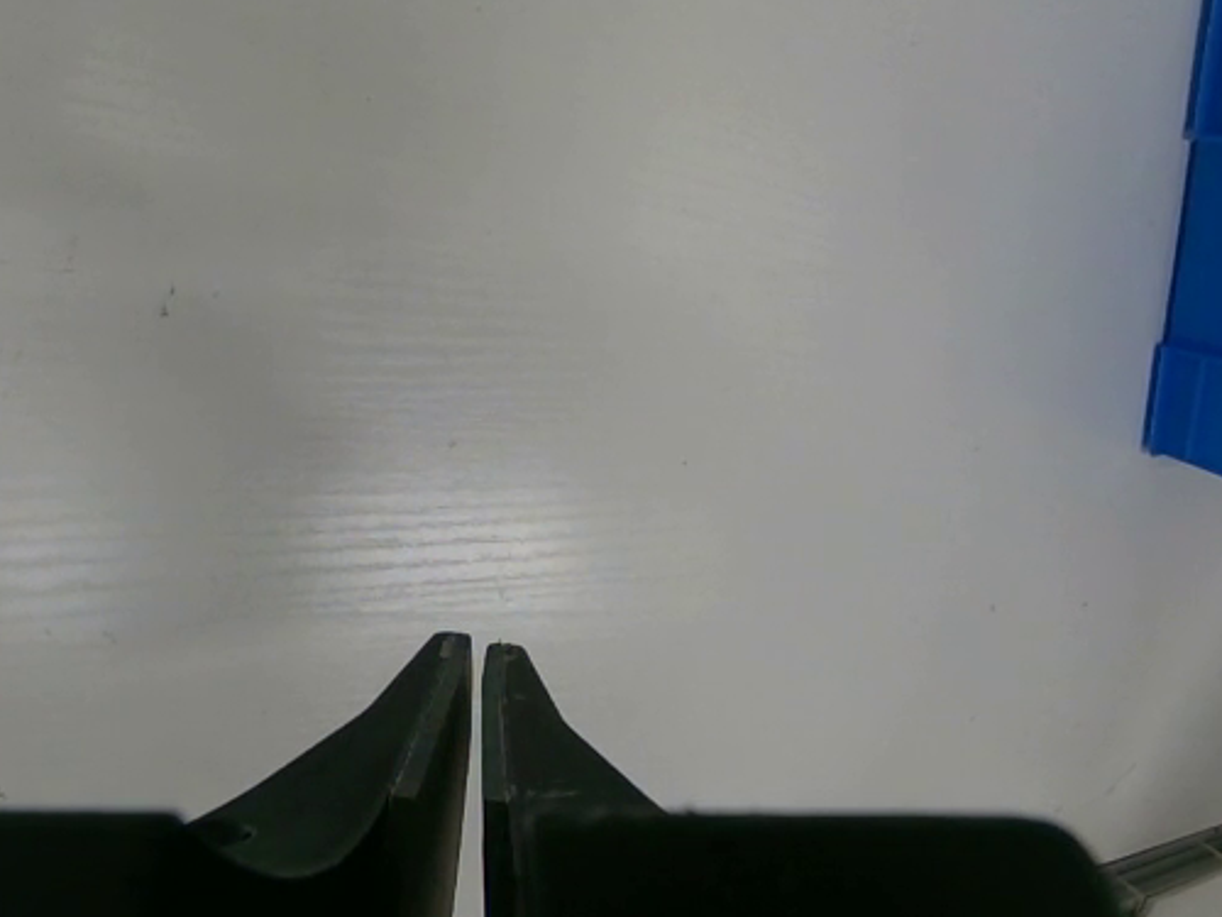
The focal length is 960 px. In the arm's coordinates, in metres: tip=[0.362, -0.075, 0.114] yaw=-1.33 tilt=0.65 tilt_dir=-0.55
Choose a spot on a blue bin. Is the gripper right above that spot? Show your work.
Blue bin: pixel (1220, 414)
Where the gripper would land: (288, 460)
Gap right in the picture ≈ 0.353 m
Gap up in the picture ≈ -0.028 m, after correcting for the viewing angle (in raw pixels, the point is above the landing spot)
Picture right, in the arm's axes = (cos(yaw), sin(yaw)) = (cos(-1.33), sin(-1.33)) = (0.238, -0.971)
Picture up, in the arm's axes = (-sin(yaw), cos(yaw)) = (0.971, 0.238)
Move = gap right × picture right + gap up × picture up = 0.353 × (0.238, -0.971) + (-0.028) × (0.971, 0.238) = (0.057, -0.349) m
Goal = tip + move = (0.362, -0.075) + (0.057, -0.349) = (0.419, -0.424) m
Distance to move = √(0.057² + (-0.349)²) = 0.354 m
Lined up (within 0.02 m)? 0.354 ≥ 0.02, so no
